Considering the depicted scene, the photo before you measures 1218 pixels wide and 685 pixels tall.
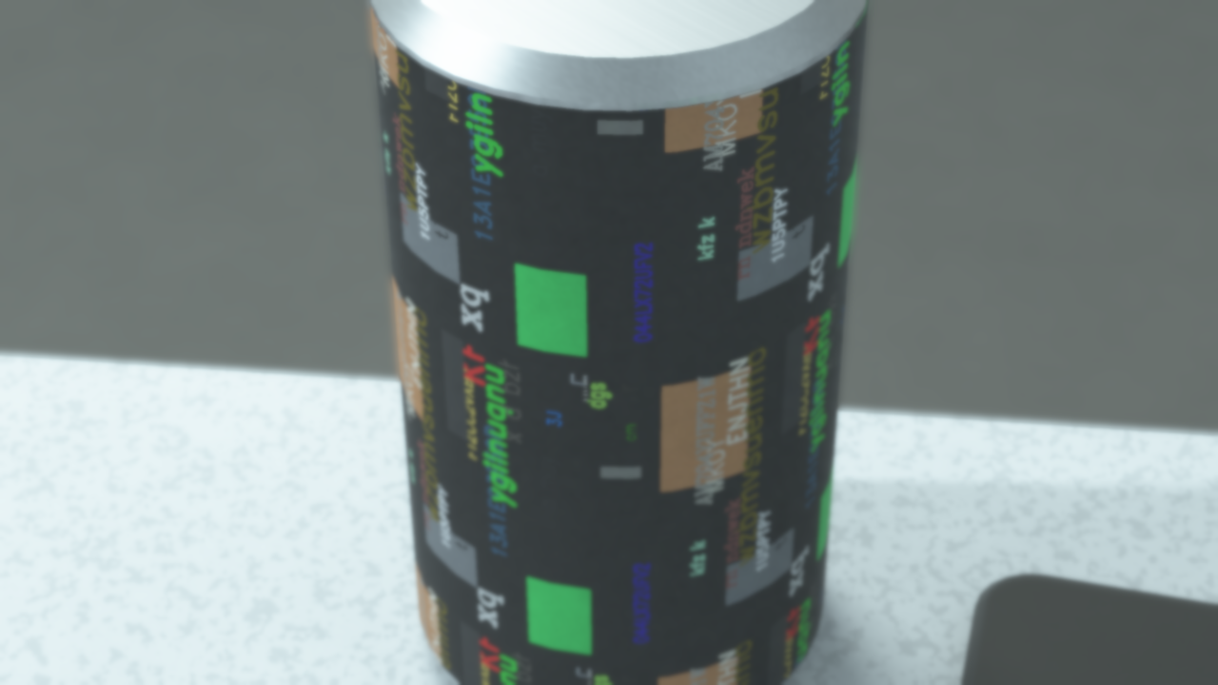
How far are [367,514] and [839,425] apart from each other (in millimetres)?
86

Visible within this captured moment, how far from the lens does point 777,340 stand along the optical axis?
30.2 cm

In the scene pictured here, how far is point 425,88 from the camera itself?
0.920 ft

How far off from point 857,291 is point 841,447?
1064mm

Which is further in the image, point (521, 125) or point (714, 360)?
point (714, 360)

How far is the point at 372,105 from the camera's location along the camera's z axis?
64.44 inches

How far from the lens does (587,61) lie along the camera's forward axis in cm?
27.0

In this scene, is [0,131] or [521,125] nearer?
[521,125]

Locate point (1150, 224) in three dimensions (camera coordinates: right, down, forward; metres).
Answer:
(0.366, -0.080, 1.514)

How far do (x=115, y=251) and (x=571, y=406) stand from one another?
1.240 metres

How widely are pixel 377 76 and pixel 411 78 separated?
0.015m

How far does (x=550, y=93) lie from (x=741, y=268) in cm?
3.7

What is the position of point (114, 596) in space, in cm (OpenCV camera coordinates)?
(-8.2, 4.2, 37.1)

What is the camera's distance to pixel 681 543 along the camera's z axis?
316 mm

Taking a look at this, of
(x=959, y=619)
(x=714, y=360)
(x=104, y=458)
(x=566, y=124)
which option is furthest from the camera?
(x=104, y=458)

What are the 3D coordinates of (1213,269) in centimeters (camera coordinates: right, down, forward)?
(39.7, -4.8, 147.2)

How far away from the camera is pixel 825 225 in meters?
0.298

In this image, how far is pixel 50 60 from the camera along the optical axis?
1.689 metres

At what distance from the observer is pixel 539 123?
0.273 metres

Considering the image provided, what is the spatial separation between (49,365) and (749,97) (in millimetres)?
193

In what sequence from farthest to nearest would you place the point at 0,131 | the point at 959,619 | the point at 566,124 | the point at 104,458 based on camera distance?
1. the point at 0,131
2. the point at 104,458
3. the point at 959,619
4. the point at 566,124

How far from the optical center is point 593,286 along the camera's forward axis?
0.287 m

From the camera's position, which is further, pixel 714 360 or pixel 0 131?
pixel 0 131
